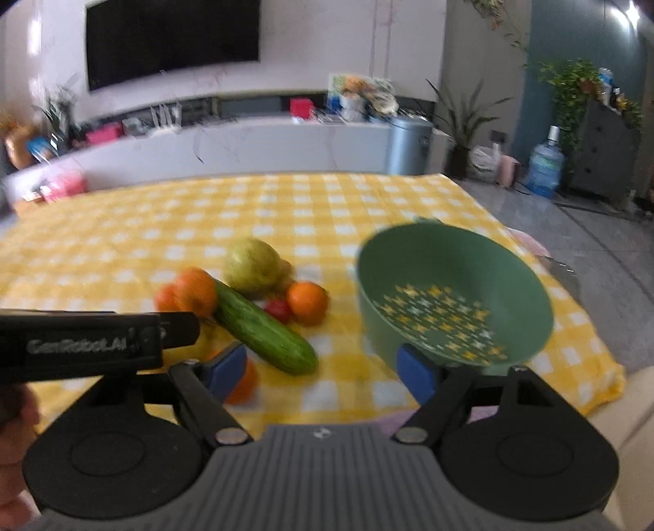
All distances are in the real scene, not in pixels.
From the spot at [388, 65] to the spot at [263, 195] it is 5.6 ft.
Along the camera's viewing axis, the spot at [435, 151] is 5.8 ft out.
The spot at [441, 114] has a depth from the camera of 6.1 ft.
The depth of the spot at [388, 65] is 5.4 ft.
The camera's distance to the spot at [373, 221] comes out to 1.6 ft.
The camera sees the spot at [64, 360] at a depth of 0.2 ft.
